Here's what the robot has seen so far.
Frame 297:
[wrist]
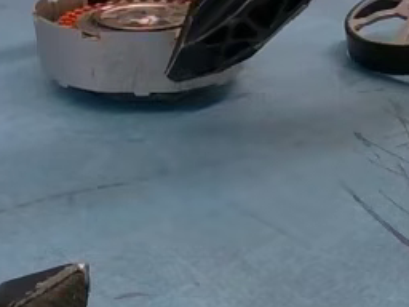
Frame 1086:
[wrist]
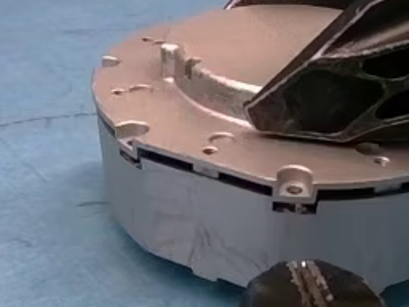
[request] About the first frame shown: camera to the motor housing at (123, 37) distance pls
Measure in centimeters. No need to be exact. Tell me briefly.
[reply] Roughly 26 centimeters from the viewpoint.
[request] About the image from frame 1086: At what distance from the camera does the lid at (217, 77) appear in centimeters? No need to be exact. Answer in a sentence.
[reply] It's 13 centimeters away.
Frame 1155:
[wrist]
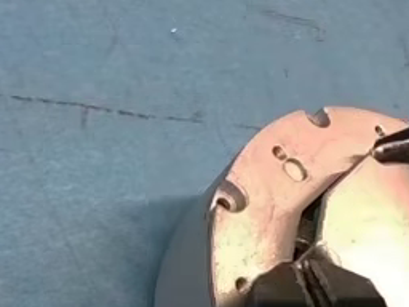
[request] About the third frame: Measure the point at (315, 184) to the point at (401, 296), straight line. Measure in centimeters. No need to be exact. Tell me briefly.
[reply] Just about 3 centimeters.
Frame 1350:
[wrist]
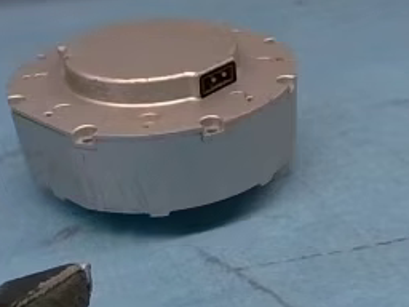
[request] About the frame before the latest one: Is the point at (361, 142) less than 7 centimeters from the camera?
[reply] no
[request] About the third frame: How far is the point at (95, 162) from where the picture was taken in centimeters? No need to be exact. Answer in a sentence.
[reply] That's 15 centimeters.
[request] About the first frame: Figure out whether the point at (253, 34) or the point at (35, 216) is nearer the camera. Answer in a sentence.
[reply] The point at (35, 216) is in front.
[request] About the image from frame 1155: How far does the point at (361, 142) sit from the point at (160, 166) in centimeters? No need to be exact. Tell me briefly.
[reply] About 5 centimeters.
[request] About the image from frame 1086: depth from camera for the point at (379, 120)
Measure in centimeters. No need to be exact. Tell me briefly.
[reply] Estimated at 12 centimeters.
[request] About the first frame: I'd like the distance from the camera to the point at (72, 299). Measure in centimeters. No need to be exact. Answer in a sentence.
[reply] It's roughly 10 centimeters from the lens.
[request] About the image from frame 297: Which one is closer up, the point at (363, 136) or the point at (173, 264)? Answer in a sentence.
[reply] The point at (173, 264) is in front.
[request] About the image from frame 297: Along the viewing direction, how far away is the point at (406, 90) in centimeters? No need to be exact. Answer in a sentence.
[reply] It's about 29 centimeters away.
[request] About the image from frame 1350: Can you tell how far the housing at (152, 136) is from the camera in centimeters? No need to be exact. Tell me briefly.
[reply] 19 centimeters, roughly.
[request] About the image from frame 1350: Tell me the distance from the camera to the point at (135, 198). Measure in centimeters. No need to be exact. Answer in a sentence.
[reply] I'd estimate 20 centimeters.
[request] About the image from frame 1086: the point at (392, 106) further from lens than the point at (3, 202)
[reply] no
